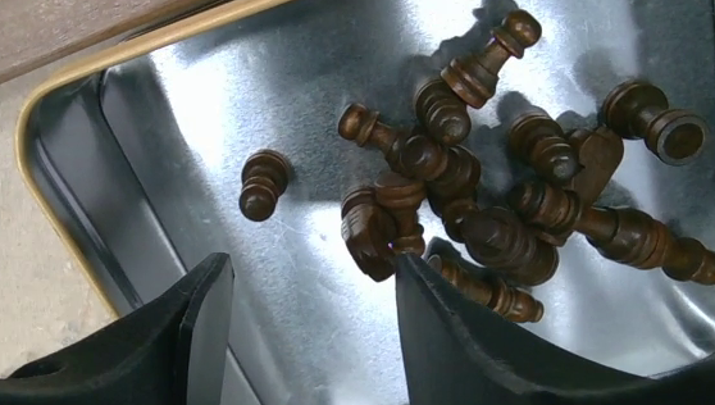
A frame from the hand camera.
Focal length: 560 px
### How far would I have to move to get from the silver tin at pixel <151, 148> to pixel <454, 80> in a straight line?
98 millimeters

### In this picture, how far from the camera is pixel <290, 369>?
221 millimeters

### Range to the silver tin at pixel <151, 148>?
179 millimeters

### Estimate how far from the lens pixel <454, 80> is.
160 millimeters

### camera to pixel <573, 0> distance pls
163 millimeters

### Not the pixel distance, the real one: how far is pixel <513, 191> from pixel <573, 0>?
57 millimeters

### Can you measure pixel <290, 369> to pixel <422, 123>?
114 millimeters

